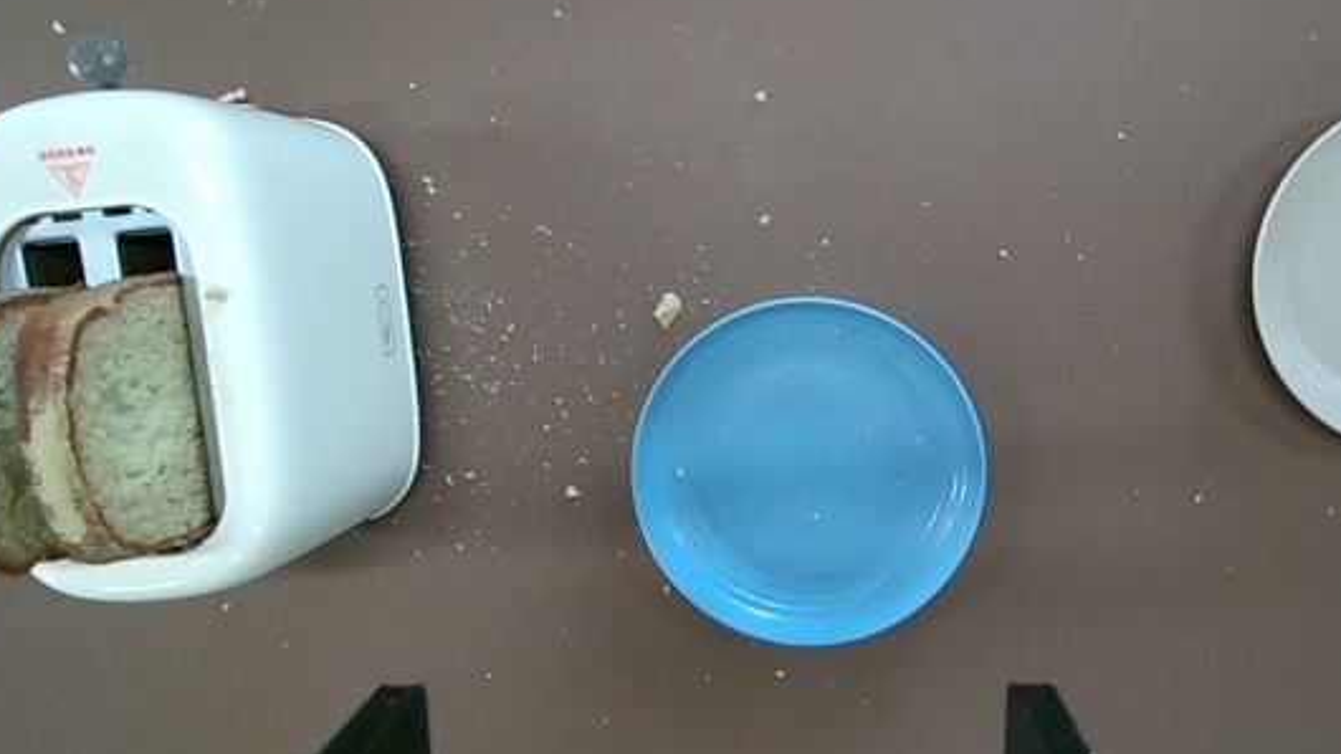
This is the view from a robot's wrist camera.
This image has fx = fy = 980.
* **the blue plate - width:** 20 cm.
